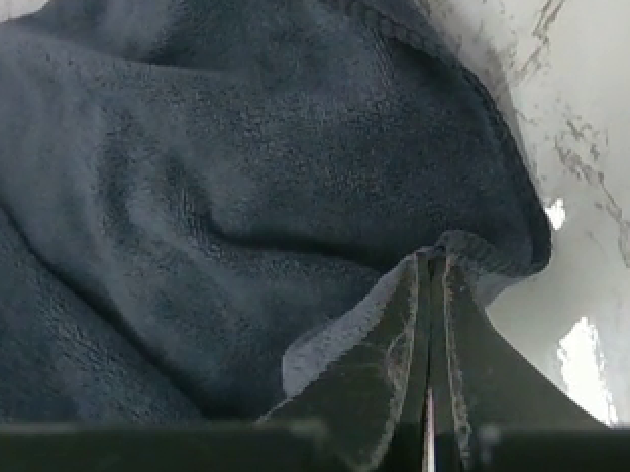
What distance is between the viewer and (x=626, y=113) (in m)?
0.202

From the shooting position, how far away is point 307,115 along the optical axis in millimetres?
225

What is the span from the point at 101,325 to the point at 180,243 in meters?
0.048

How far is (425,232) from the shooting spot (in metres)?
0.228

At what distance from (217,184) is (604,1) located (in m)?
0.122

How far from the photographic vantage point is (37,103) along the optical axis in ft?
0.948

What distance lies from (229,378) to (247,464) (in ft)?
0.748

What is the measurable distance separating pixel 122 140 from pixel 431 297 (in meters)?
0.152

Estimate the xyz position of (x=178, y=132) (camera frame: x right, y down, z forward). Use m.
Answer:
(-0.039, -0.031, 0.241)

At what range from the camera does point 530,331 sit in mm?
228

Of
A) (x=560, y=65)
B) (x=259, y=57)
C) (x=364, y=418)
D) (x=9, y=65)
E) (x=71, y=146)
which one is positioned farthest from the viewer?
(x=9, y=65)

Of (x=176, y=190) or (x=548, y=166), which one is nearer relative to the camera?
(x=548, y=166)

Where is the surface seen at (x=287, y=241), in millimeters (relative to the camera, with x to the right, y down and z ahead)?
(-7, 1, 238)

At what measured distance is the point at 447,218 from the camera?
0.226 meters

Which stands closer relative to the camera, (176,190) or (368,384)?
(368,384)

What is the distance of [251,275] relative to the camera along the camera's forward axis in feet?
0.794

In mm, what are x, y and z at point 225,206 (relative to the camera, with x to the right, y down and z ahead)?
(-25, -9, 239)

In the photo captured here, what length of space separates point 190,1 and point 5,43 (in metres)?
0.094

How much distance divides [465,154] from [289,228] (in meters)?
0.056

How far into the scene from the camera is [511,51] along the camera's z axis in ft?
0.719

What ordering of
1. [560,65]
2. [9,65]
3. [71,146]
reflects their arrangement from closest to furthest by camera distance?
1. [560,65]
2. [71,146]
3. [9,65]

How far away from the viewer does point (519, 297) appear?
0.750 feet

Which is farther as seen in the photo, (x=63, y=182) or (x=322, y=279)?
(x=63, y=182)
